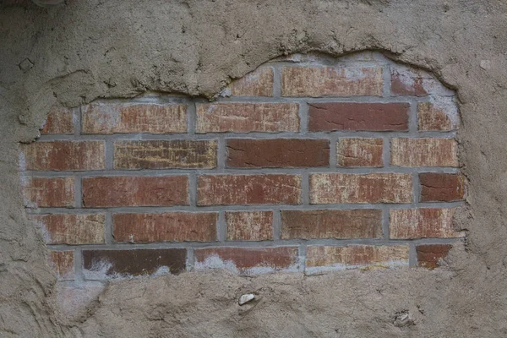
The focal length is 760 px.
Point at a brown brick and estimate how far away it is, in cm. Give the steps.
Pixel: (135, 191)
Edge pixels: (83, 192), (188, 190)
Size in pixels = sqrt((188 - 83)^2 + (192 - 190)^2) = 105 px
True size: about 23.0 cm
Depth = focal length * true size / size in pixels = 760 * 23.0 / 105 = 166.5 cm
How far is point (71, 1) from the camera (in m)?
1.646
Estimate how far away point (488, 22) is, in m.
1.674
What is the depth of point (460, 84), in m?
1.675
